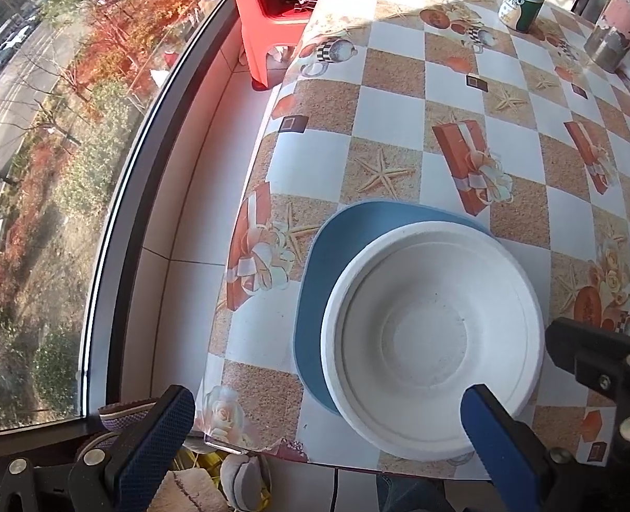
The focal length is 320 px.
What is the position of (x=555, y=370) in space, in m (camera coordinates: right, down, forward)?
(0.193, 0.085, 0.191)

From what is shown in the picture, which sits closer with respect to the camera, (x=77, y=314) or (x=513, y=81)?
(x=513, y=81)

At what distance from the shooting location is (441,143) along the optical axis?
0.825ft

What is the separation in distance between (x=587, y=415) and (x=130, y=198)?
902mm

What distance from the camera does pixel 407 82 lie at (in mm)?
271

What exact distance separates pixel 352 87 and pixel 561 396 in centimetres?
32.5

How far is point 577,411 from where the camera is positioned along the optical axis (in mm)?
178

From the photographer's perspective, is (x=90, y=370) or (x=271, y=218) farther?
(x=90, y=370)

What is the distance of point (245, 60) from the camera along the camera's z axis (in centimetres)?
100.7

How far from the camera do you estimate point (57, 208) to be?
578mm

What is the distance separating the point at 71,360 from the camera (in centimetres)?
58.9

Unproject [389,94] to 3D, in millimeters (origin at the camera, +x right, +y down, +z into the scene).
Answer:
(67, -153, 267)

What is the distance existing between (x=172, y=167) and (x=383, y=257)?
0.780 metres

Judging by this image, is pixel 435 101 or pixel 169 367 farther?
pixel 169 367

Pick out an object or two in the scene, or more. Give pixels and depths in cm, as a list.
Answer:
- blue plate (366,233): 20.9 cm
- white bowl (433,337): 20.1 cm

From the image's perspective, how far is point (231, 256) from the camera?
0.246m

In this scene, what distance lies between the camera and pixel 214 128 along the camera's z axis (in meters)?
0.935

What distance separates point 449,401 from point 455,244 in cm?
10.3
